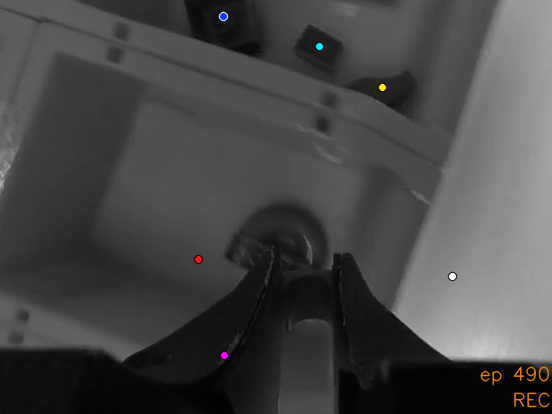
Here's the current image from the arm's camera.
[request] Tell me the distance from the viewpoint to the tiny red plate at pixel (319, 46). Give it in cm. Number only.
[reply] 26.6
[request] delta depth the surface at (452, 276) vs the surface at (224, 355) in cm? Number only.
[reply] 18.8
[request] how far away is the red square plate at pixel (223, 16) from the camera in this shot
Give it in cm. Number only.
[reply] 26.6
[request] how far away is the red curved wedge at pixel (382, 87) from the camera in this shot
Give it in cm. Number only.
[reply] 25.4
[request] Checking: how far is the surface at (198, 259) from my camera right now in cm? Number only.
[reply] 28.5
